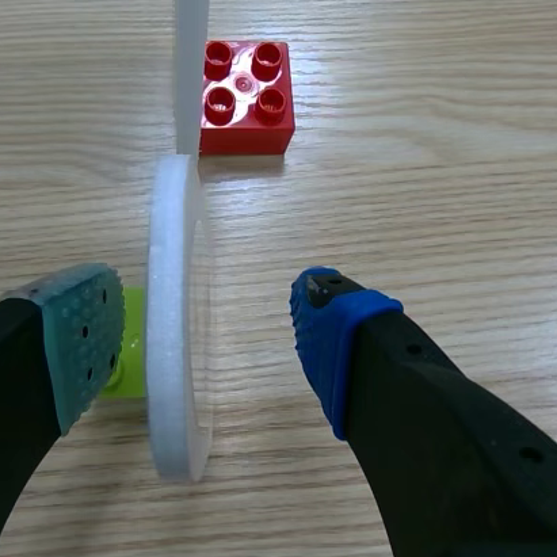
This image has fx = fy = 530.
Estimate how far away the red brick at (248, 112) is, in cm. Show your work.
Actual size: about 3.8 cm
Edges: (248, 42), (248, 155)
Apparent size = 155 - 42 = 113 px
Depth = focal length * actual size / apparent size = 530 * 3.8 / 113 = 17.8 cm
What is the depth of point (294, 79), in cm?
20.2
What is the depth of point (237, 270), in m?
0.19
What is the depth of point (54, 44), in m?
0.20
